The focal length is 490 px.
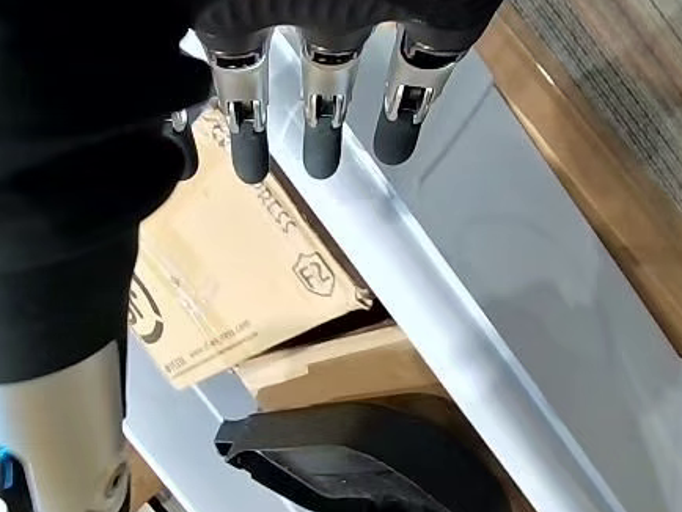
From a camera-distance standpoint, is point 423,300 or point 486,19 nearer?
point 486,19

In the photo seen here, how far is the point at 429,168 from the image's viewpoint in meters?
0.307

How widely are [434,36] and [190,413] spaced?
464 mm

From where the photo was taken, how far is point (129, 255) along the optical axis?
2.56 inches

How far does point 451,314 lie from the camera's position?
0.196 m

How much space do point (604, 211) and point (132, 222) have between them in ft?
1.535

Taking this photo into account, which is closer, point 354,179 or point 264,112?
point 264,112

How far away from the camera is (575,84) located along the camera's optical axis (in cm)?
55.0

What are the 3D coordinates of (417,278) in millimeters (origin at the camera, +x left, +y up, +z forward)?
(-29, -9, 193)

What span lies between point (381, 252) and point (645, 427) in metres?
0.272

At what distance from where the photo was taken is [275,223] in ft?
0.867

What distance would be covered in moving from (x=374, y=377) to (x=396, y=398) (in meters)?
0.019

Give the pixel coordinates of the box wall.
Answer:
(541, 319)

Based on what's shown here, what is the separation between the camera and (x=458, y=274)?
0.659 feet

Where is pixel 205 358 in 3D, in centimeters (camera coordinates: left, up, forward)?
(10.8, -8.2, 38.6)

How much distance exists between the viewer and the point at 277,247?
272 mm

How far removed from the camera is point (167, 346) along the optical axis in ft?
1.332

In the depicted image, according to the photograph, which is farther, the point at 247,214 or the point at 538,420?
the point at 247,214
